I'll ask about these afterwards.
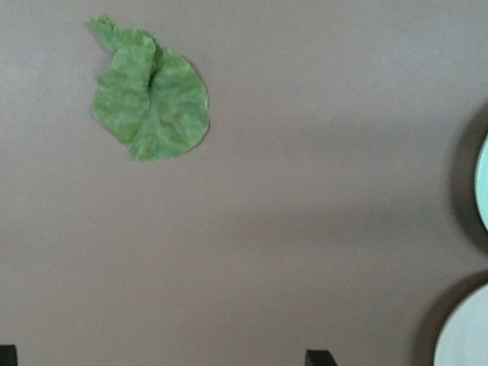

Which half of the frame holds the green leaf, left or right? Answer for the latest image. left
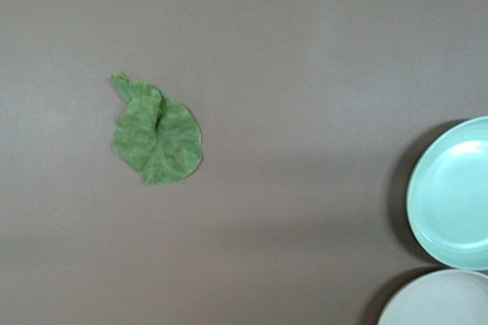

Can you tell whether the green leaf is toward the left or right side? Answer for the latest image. left
